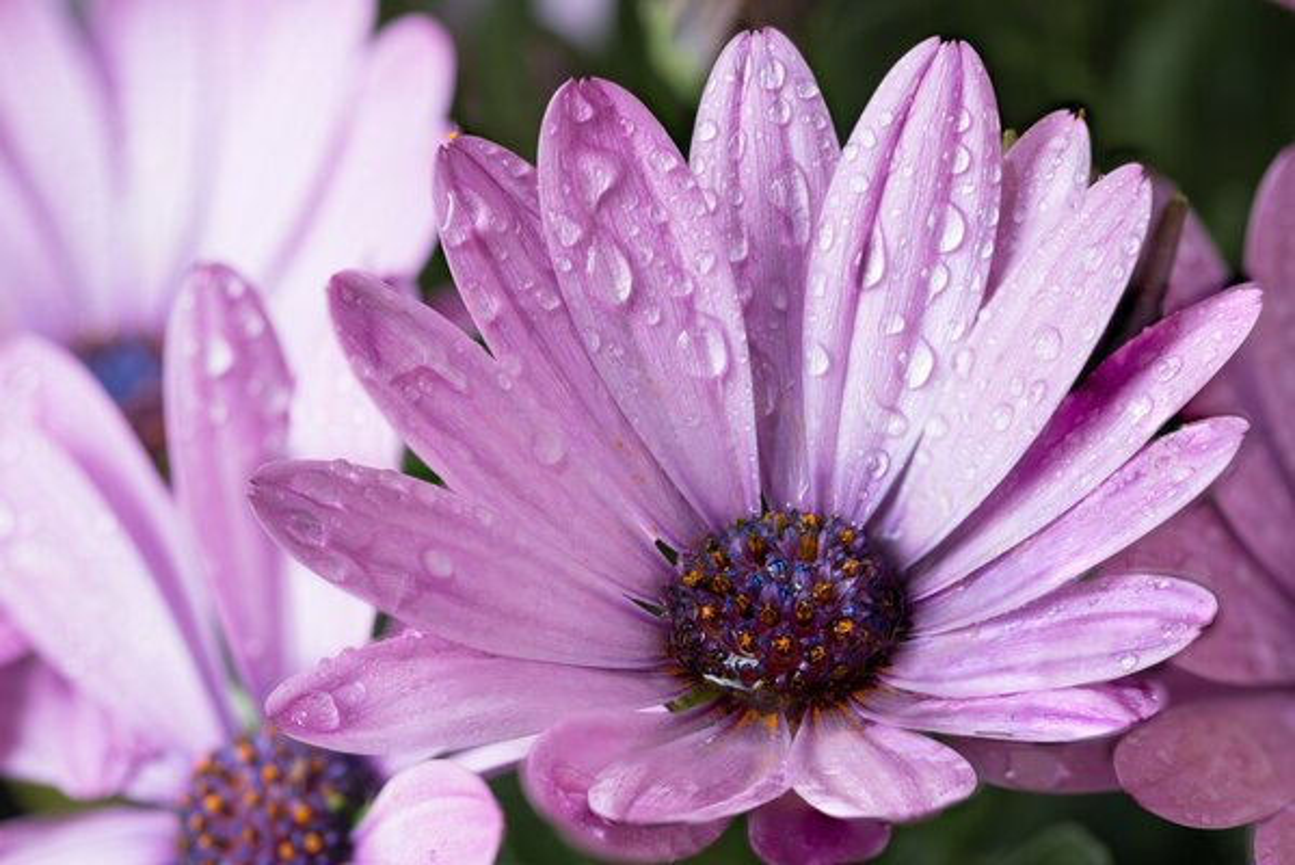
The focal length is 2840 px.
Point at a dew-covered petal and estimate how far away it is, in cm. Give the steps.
Location: (896, 269)
Edges: (839, 511), (952, 44)
Span in the image = sqrt((952 - 839)^2 + (511 - 44)^2) = 480 px
Physical span: about 2.5 cm
Distance = focal length * physical span / span in the image = 2840 * 2.5 / 480 = 14.8 cm
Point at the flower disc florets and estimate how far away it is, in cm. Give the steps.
Location: (783, 610)
Edges: (666, 615), (902, 604)
Span in the image = sqrt((902 - 666)^2 + (615 - 604)^2) = 236 px
Physical span: about 1.3 cm
Distance = focal length * physical span / span in the image = 2840 * 1.3 / 236 = 15.6 cm
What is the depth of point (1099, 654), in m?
0.14
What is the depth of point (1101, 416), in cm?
14.1
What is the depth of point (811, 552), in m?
0.16
